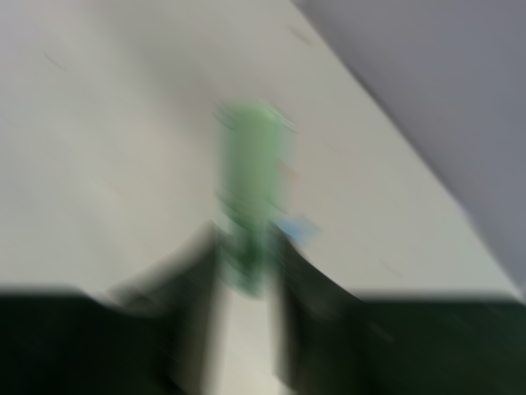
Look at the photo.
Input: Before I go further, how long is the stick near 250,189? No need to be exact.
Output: About 8 centimetres
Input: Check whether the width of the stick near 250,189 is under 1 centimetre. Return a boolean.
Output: False
